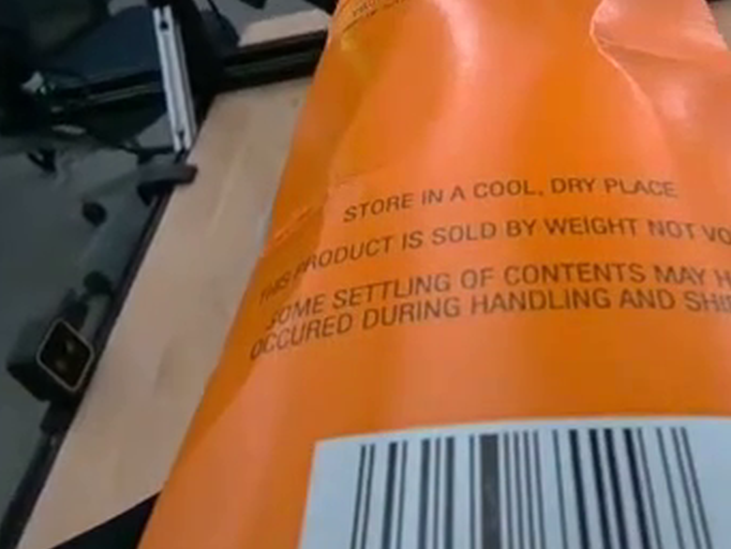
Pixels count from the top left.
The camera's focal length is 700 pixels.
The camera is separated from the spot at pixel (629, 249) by 6.7 centimeters.
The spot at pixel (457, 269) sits 6.9 centimeters from the camera.
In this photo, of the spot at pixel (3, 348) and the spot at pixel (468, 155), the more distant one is the spot at pixel (3, 348).
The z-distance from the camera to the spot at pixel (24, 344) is 53.0 centimeters.
